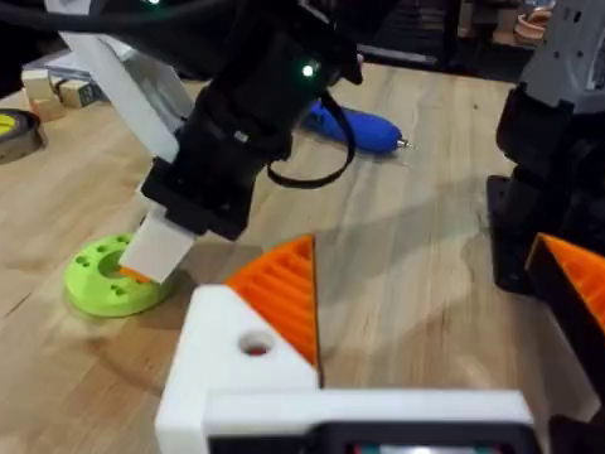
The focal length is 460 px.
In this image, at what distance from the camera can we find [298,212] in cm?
49.5

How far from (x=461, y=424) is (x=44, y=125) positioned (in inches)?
26.79

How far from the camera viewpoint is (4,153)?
54.1cm

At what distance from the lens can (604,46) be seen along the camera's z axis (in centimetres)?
32.6

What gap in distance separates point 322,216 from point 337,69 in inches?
9.77

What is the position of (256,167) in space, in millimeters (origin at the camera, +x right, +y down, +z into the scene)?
(-29, -38, 289)

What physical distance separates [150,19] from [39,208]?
0.36 meters

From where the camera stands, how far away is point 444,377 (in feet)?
1.10

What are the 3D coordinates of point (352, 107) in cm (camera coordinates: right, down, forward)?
(8.0, -18.9, 72.9)

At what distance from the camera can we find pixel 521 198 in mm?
425

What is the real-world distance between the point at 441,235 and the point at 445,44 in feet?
4.03

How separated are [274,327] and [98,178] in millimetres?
452

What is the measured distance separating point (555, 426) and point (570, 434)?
0.40 inches

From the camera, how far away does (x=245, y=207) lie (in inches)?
11.63

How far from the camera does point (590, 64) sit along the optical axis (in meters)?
0.33

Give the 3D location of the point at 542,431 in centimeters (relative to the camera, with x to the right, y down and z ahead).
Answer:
(16.2, 13.8, 30.3)

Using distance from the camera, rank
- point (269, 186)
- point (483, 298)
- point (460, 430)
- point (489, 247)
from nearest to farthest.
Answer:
point (460, 430) → point (483, 298) → point (489, 247) → point (269, 186)

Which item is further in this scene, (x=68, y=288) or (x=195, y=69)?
(x=68, y=288)

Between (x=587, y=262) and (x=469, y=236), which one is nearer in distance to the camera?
(x=587, y=262)

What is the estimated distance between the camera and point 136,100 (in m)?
0.25

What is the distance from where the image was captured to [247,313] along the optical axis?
5.73 inches

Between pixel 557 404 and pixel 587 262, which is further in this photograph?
pixel 557 404

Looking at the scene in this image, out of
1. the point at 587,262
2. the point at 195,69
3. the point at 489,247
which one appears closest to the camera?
the point at 587,262
